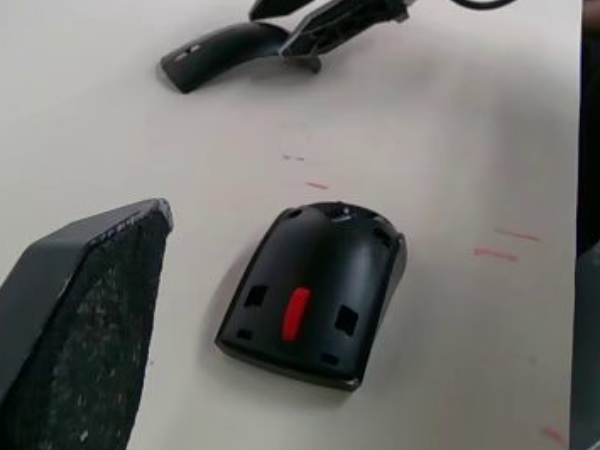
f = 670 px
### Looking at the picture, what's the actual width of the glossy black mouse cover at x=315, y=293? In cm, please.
~5.7 centimeters

